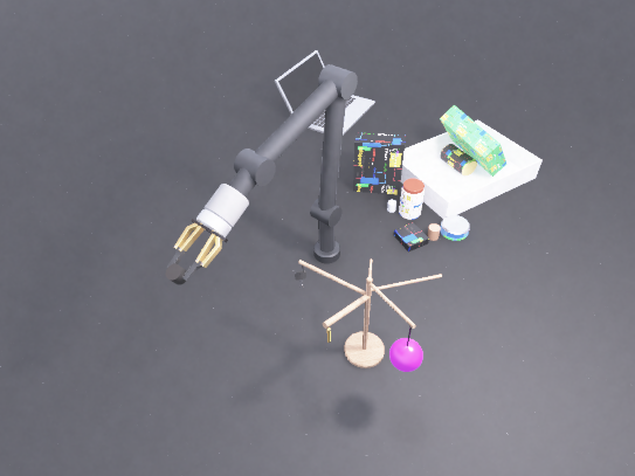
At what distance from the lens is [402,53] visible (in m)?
2.363

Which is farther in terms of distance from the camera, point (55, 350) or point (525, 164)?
point (525, 164)

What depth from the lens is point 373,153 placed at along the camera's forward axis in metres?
1.500

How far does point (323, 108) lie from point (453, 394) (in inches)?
28.36

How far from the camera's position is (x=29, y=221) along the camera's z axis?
5.149ft

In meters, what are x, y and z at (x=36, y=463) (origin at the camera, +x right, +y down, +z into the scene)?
(-0.617, 0.496, 1.009)

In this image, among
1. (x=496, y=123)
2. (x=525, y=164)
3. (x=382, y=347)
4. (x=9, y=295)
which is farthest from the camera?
(x=496, y=123)

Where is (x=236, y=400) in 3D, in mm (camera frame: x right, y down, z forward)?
(-191, 384, 1101)

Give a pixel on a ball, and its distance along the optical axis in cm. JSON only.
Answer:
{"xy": [406, 354], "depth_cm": 92.3}

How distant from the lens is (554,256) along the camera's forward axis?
1.387 m

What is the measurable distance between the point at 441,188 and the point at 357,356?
2.371ft

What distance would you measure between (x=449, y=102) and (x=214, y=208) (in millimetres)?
1424

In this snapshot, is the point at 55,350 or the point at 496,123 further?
the point at 496,123

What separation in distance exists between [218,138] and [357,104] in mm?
607

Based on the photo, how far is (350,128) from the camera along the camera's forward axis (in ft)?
6.227

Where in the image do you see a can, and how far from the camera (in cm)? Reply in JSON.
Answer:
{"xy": [455, 227], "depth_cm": 143.5}

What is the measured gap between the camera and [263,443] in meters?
1.029

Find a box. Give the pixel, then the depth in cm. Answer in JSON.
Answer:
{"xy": [378, 163], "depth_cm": 152.3}

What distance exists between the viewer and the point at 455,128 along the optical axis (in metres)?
1.540

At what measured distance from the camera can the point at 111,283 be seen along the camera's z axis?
1.365 meters
